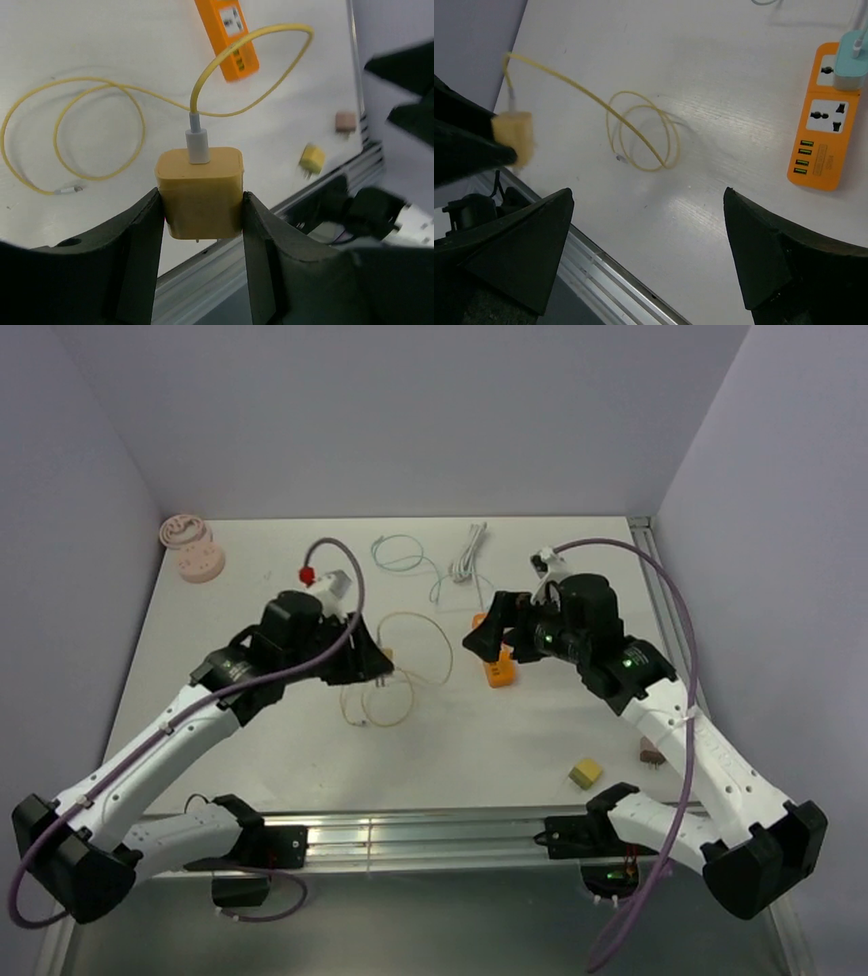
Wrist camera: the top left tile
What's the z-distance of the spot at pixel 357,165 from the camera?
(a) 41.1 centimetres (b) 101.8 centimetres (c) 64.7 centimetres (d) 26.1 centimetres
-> c
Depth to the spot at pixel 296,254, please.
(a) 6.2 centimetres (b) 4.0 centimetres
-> a
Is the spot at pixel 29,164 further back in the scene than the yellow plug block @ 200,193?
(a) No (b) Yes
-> b
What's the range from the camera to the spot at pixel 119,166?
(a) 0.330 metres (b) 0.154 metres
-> a
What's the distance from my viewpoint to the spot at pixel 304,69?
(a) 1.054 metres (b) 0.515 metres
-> b
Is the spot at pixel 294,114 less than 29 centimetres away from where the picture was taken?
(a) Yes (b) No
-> b
